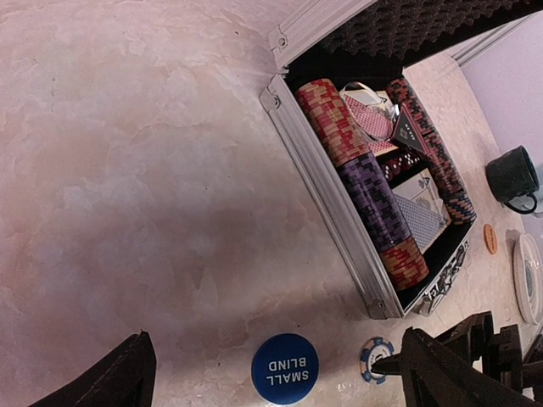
L/R of the blue-edged chip near (376, 349) w.r.t. gripper: right
forward distance from the fingertips along the approach axis to the blue-edged chip near (376, 349): 7.7 cm
